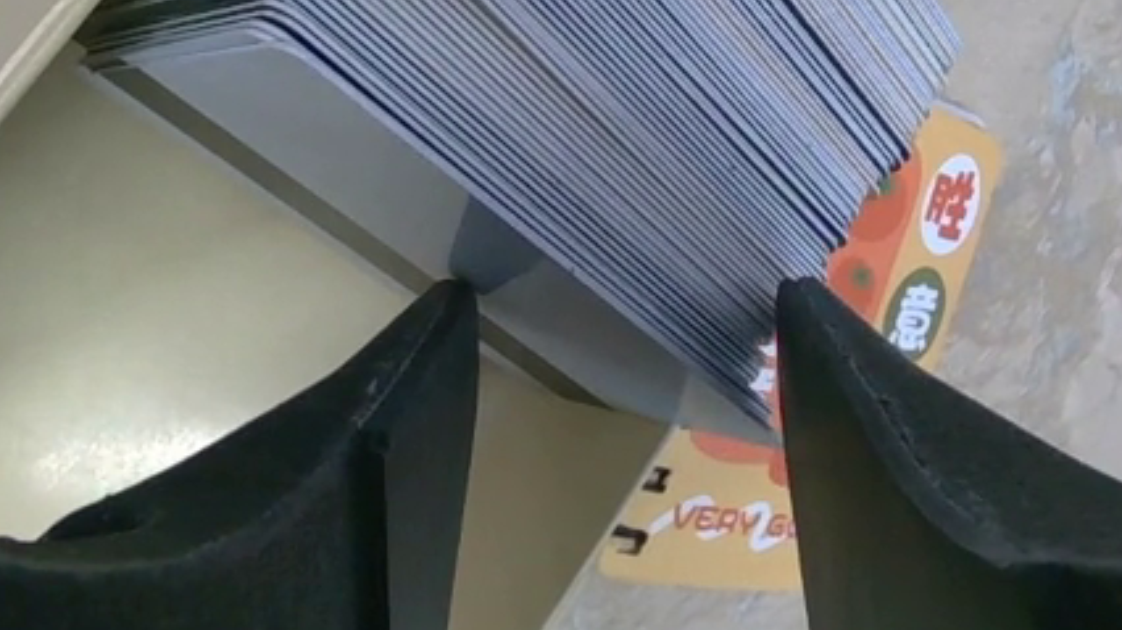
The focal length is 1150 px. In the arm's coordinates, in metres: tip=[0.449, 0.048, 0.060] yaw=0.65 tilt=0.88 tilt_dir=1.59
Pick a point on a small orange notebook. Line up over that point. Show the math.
Small orange notebook: at (704, 525)
Spot straight below the gripper: (625, 299)
Error right in the picture ~ 0.044 m
Error up in the picture ~ -0.064 m
Picture right, in the arm's axes = (cos(yaw), sin(yaw)) = (cos(0.65), sin(0.65)) = (0.796, 0.605)
Picture up, in the arm's axes = (-sin(yaw), cos(yaw)) = (-0.605, 0.796)
Move = error right * picture right + error up * picture up = 0.044 * (0.796, 0.605) + (-0.064) * (-0.605, 0.796) = (0.074, -0.024) m
Goal = tip + move = (0.449, 0.048) + (0.074, -0.024) = (0.523, 0.024) m
Distance to move = sqrt(0.074**2 + (-0.024)**2) = 0.078 m
Already lined up (within 0.02 m)? 0.078 >= 0.02, so no
